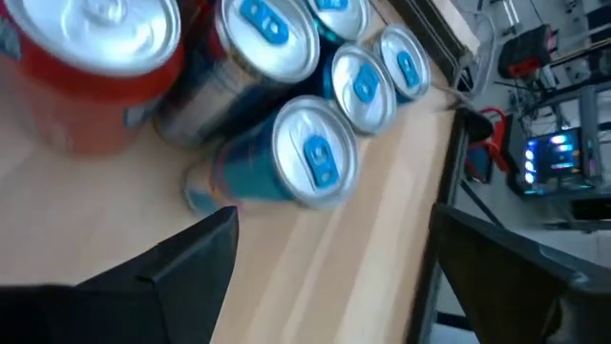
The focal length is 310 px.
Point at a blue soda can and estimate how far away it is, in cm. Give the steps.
Pixel: (395, 46)
Endpoints: (384, 29), (422, 96)
Size in the image = sqrt((422 - 384)**2 + (96 - 29)**2) = 77 px
True size ~ 5.2 cm
Depth = focal length * true size / size in the image = 310 * 5.2 / 77 = 20.9 cm
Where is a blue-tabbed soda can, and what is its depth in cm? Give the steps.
Pixel: (350, 81)
Endpoints: (324, 61), (394, 117)
Size in the image = sqrt((394 - 324)**2 + (117 - 61)**2) = 90 px
True size ~ 5.4 cm
Depth = focal length * true size / size in the image = 310 * 5.4 / 90 = 18.6 cm
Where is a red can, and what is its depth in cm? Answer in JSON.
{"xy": [92, 57], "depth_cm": 10.8}
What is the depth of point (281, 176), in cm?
13.6
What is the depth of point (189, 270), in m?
0.07
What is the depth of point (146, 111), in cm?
15.1
